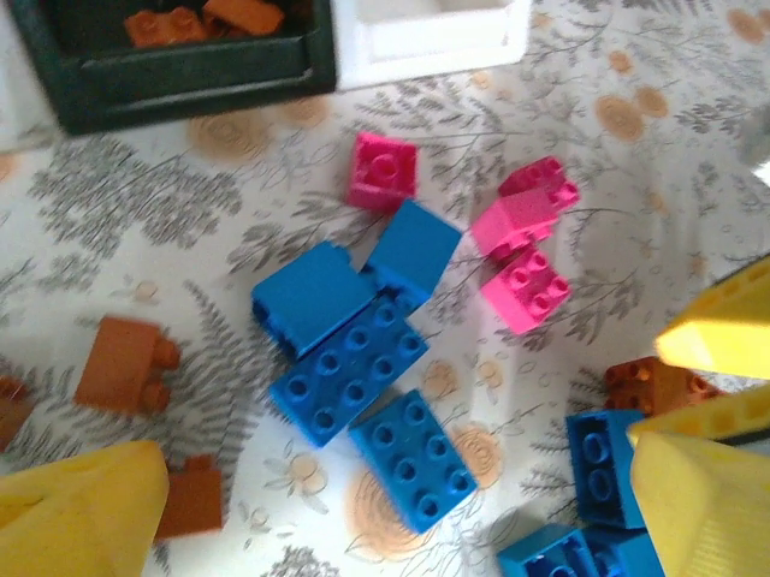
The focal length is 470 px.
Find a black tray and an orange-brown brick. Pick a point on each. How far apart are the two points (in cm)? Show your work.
Black tray: at (105, 84), depth ~ 18.1 cm
Orange-brown brick: at (129, 357), depth ~ 16.0 cm
Difference in the image plane ~ 10.6 cm
Depth difference = 18.1 - 16.0 = 2.1 cm
Total distance = sqrt(difference in the image plane**2 + depth difference**2) = sqrt(10.6**2 + 2.1**2) = 10.8 cm
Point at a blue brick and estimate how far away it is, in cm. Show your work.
Pixel: (404, 445)
Opposite edges: (381, 410), (446, 513)
Apparent size = sqrt((446 - 381)**2 + (513 - 410)**2) = 122 px
Real size ~ 4.7 cm
Distance from the camera = focal length * real size / apparent size = 470 * 4.7 / 122 = 18.1 cm
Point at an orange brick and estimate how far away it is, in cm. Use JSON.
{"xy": [194, 505], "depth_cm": 15.0}
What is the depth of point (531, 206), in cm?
23.3
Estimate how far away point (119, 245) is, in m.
0.20
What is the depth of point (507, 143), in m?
0.29
